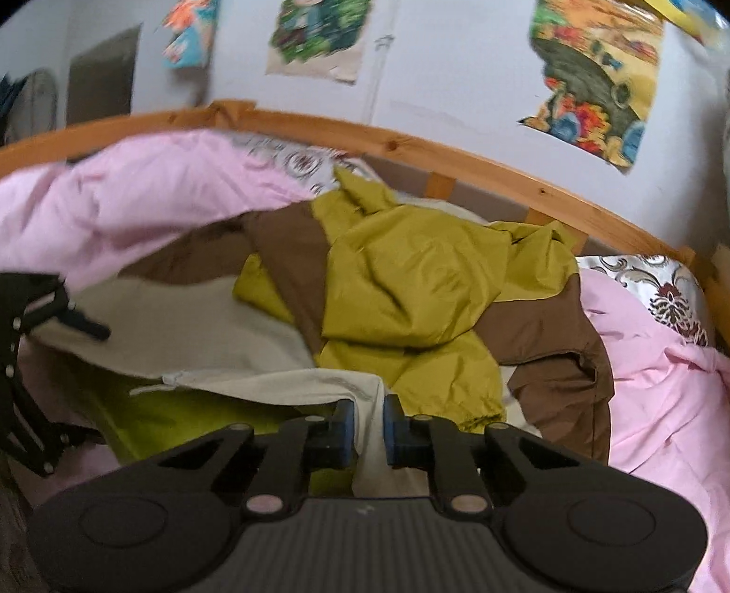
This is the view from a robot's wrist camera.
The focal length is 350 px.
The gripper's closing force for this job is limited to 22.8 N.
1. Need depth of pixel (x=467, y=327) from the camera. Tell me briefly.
342 mm.
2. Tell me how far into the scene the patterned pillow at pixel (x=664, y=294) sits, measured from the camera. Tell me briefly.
Roughly 350 mm from the viewpoint.
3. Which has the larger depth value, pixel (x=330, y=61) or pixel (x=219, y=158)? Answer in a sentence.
Pixel (x=330, y=61), it's more distant.
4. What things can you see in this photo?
A multicolored garment, pink bedding, patterned pillows or fabric, a wooden bed rail, wall pictures and black gripper parts.
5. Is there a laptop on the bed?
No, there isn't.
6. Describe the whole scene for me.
A jacket-like garment in olive yellow, brown and beige is spread over a bed with pink bedding, and part of it is by the black gripper at the bottom. A wooden rail runs behind the bed, with patterned fabric in front of it. Colorful pictures hang on the pale wall beyond.
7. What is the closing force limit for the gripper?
22.8 N
